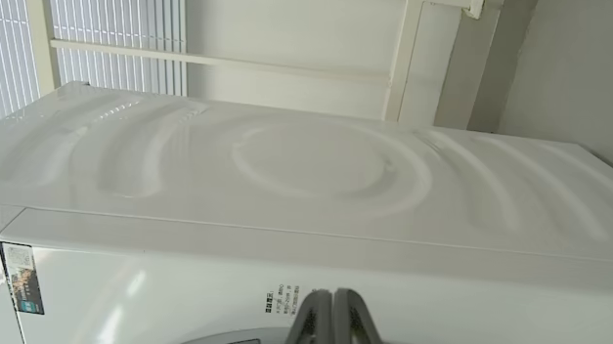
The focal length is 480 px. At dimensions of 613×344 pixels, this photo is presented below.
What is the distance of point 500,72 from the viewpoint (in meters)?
1.06

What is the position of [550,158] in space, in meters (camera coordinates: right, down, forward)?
(0.350, -0.018, 0.677)

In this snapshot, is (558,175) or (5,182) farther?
(558,175)

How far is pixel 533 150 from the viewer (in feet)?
2.31

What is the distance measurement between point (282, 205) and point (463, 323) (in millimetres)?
196

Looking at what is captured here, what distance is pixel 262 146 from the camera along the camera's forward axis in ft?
1.95

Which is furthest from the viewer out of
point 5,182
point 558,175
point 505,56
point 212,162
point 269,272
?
point 505,56

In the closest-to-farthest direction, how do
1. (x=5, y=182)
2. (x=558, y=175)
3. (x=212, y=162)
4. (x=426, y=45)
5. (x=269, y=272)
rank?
(x=269, y=272)
(x=5, y=182)
(x=212, y=162)
(x=558, y=175)
(x=426, y=45)

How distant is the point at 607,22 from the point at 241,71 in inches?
30.52

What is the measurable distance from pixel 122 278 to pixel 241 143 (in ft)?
0.84

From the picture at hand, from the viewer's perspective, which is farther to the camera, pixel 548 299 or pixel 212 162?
pixel 212 162

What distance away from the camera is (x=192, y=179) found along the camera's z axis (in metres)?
0.49

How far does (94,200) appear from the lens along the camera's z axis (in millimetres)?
424

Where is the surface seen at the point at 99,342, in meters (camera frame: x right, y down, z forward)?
(-0.177, 0.146, 0.398)

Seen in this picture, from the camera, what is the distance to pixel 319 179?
0.52m

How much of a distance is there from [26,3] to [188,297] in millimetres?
999

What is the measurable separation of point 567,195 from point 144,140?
1.642 feet

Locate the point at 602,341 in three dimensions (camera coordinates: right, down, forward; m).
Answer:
(0.266, 0.152, 0.404)

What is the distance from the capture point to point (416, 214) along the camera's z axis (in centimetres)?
46.7

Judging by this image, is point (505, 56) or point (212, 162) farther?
point (505, 56)

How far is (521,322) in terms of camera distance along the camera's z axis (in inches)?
15.55

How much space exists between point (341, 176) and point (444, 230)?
13.6 centimetres

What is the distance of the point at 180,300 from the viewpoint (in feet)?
1.25
